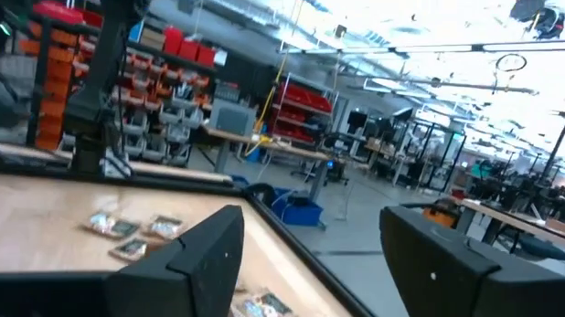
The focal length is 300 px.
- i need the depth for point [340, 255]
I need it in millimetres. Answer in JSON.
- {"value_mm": 2568}
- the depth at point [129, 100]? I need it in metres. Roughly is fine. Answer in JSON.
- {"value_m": 2.05}
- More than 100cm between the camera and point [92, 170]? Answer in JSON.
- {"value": false}
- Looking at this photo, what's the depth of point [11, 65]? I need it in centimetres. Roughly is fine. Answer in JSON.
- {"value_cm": 206}
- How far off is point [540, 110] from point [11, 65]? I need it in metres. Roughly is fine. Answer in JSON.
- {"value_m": 6.47}
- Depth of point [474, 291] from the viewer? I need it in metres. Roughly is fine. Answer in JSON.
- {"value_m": 0.06}
